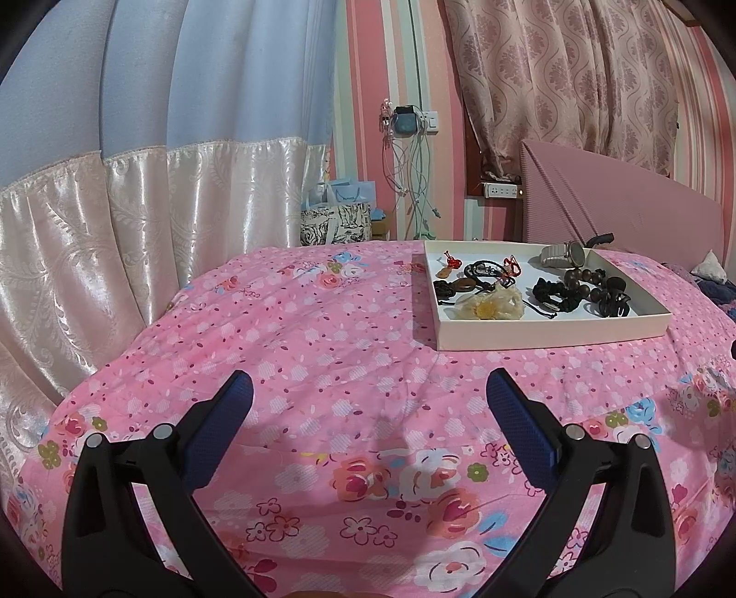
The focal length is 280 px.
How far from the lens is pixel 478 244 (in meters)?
0.438

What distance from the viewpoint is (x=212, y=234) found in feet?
1.570

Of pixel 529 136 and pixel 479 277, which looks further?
pixel 529 136

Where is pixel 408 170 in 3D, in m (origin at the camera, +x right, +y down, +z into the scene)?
(0.165, -0.500, 1.067)

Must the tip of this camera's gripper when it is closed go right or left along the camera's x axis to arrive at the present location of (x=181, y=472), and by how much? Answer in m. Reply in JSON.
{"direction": "left", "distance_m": 0.049}

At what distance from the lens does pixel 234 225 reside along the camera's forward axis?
21.72 inches

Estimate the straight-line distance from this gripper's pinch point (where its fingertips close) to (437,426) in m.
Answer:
0.090

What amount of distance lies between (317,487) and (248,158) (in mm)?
613

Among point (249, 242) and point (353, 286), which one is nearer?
point (353, 286)

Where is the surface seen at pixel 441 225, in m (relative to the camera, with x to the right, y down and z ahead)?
(0.310, -0.289, 1.148)

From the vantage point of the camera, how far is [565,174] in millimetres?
888

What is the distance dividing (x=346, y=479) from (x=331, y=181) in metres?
1.117

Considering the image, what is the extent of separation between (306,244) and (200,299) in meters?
0.450

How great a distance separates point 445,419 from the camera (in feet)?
0.608

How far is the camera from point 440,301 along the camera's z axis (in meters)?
0.337

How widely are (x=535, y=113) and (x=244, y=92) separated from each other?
1.091m

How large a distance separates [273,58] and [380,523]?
2.551ft

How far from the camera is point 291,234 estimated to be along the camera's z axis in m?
0.645

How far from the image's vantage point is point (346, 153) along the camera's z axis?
1.060 m

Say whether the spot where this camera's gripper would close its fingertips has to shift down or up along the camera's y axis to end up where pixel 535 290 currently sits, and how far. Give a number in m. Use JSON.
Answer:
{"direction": "up", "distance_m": 0.039}

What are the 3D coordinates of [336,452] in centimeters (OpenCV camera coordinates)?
(-2.0, 10.3, 16.6)

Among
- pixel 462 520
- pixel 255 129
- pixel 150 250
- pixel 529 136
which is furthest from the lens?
pixel 529 136

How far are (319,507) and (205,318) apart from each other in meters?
0.264

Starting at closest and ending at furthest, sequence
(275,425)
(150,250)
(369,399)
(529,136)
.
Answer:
(275,425) → (369,399) → (150,250) → (529,136)

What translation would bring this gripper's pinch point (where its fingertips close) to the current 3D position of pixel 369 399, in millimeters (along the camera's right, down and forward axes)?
(2, 46, 79)

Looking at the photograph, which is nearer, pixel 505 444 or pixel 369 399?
pixel 505 444

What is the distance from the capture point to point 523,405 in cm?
7.8
